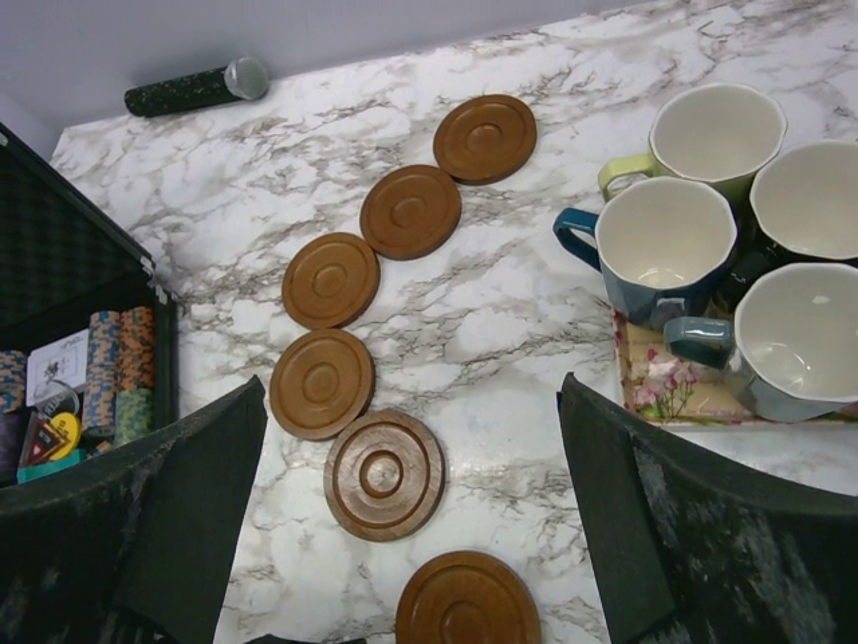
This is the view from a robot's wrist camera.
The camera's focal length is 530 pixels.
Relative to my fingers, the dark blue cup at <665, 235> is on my right.
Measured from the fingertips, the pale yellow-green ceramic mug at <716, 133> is 0.34 meters away.
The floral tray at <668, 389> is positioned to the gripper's right.
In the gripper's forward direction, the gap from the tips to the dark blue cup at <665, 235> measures 0.20 meters.
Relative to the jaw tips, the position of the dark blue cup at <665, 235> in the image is higher.
